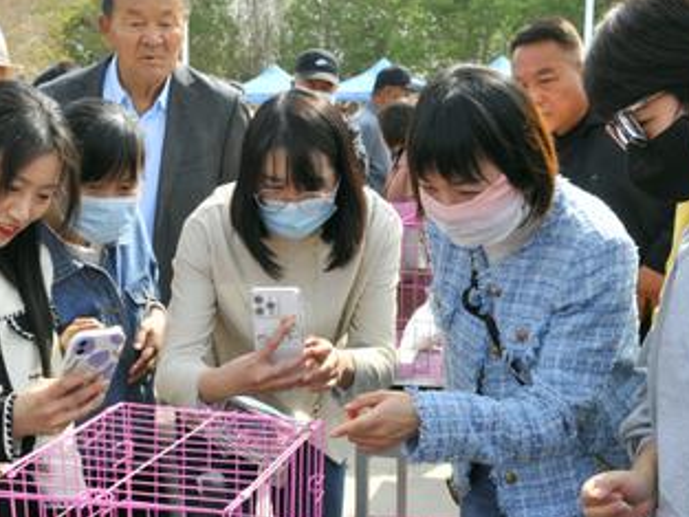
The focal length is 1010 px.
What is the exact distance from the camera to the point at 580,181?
334cm

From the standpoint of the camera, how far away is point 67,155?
203 centimetres

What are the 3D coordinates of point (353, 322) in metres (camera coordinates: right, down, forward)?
(0.02, 0.16, 2.60)

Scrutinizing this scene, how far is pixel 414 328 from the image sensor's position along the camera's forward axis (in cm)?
331

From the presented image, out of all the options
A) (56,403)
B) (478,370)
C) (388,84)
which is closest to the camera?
(56,403)

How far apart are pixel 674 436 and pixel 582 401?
0.33 m

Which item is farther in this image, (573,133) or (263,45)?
(263,45)

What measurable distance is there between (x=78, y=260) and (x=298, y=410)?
0.66m

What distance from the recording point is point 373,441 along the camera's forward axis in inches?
73.3

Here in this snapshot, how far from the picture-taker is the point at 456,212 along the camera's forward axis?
1965 millimetres

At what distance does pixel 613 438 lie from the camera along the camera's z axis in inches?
80.9

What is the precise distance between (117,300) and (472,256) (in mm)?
886

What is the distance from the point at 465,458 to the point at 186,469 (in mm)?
582

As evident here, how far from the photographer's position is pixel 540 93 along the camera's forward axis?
137 inches

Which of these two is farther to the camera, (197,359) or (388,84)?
(388,84)

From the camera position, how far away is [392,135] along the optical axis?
654cm

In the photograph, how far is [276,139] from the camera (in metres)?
2.39

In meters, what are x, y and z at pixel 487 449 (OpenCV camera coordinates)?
(0.27, 0.36, 1.91)

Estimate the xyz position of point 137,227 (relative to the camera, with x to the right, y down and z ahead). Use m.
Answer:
(-0.60, -0.09, 2.89)

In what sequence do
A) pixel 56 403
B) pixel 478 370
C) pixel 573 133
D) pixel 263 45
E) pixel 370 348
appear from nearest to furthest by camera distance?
pixel 56 403, pixel 478 370, pixel 370 348, pixel 573 133, pixel 263 45

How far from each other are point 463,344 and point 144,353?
962 mm

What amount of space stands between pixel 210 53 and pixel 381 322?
3762 centimetres
